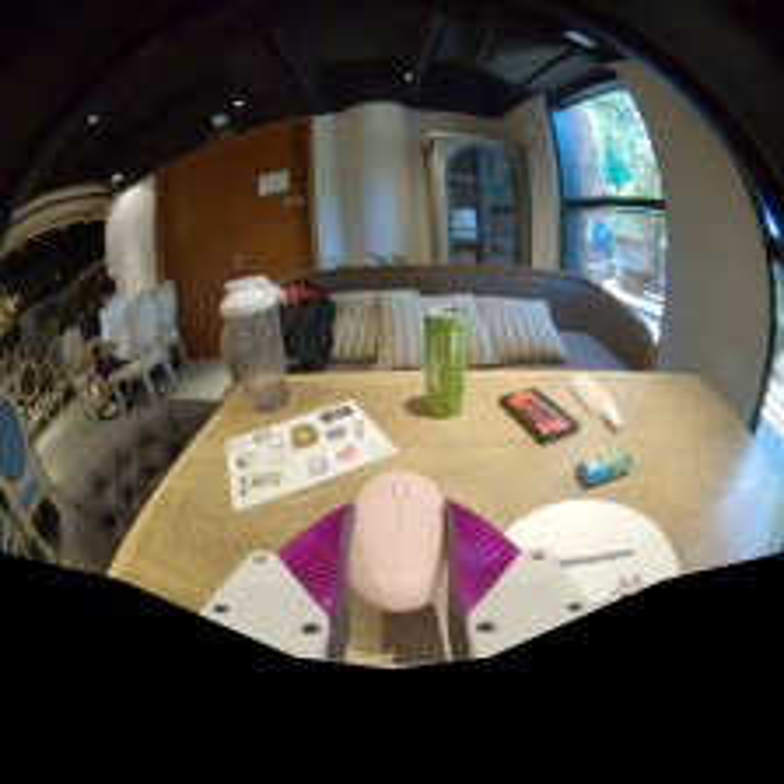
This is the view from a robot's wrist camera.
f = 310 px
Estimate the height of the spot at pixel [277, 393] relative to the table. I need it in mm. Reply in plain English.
It's 28 millimetres up.
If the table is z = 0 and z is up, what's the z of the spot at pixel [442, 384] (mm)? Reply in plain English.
Its height is 52 millimetres.
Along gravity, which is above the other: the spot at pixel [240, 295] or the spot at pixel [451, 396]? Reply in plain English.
It's the spot at pixel [240, 295].
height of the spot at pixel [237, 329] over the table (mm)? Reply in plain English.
Its height is 148 millimetres.
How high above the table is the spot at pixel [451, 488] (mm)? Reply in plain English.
Its height is 0 millimetres.
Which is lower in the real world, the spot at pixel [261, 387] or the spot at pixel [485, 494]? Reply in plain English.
It's the spot at pixel [485, 494].
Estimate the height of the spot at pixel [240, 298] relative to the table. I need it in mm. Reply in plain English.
Its height is 191 millimetres.
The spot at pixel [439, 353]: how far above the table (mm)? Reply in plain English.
Its height is 97 millimetres.
